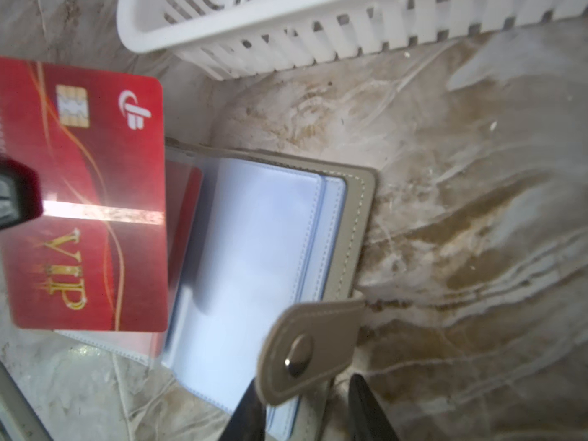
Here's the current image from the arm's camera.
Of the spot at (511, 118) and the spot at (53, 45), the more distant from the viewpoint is the spot at (53, 45).
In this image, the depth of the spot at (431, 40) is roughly 10 cm.
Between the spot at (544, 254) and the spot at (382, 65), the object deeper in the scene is the spot at (382, 65).
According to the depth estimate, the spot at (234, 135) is 14 cm from the camera.
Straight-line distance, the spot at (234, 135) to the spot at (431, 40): 9 cm.
